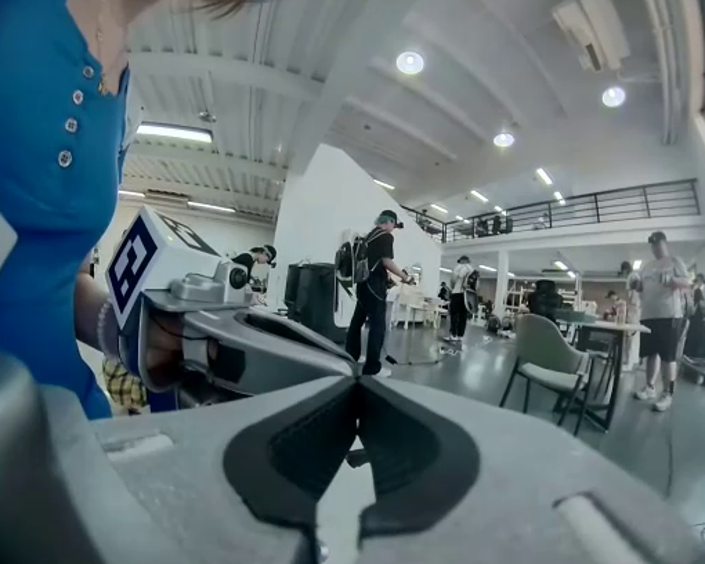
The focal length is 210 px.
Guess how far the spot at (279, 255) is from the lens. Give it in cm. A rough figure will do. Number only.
288
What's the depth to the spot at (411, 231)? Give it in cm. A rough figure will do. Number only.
480
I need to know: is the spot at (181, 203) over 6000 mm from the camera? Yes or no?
no
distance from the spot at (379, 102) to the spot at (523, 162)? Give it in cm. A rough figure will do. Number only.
437
